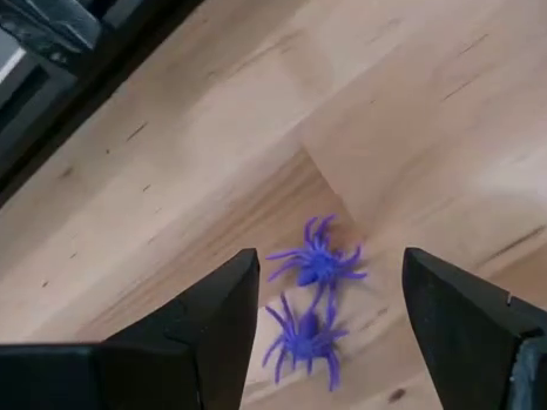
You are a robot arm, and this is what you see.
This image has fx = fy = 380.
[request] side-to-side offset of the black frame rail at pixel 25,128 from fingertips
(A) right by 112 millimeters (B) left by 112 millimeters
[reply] B
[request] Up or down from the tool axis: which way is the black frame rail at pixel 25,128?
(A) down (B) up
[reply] B
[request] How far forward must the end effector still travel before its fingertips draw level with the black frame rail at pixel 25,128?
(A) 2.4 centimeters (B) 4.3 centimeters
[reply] B
